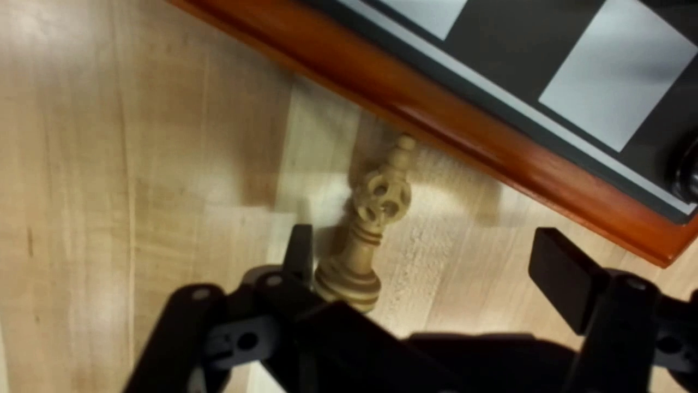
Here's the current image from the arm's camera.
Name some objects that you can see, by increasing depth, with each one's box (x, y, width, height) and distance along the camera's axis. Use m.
1. chessboard: [304, 0, 394, 224]; 0.132 m
2. wooden chess piece: [314, 134, 102, 178]; 0.142 m

